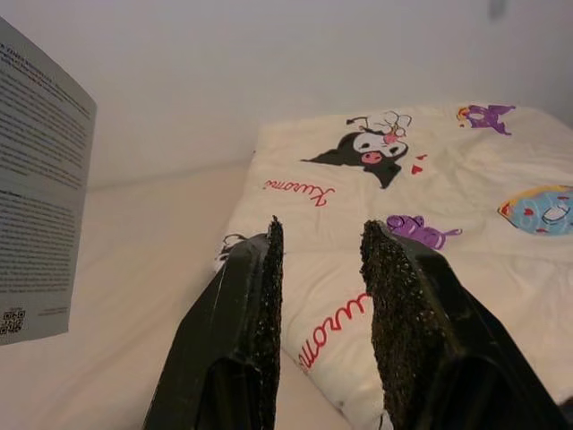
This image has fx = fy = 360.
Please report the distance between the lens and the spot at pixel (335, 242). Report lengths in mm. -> approximately 553 millimetres
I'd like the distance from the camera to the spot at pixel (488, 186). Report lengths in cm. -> approximately 57.9 centimetres
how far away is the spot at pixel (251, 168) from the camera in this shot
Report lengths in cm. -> approximately 79.8 centimetres
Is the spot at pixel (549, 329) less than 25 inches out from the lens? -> yes
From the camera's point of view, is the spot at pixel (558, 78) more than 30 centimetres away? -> yes
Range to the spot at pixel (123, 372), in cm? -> approximately 49.9 centimetres
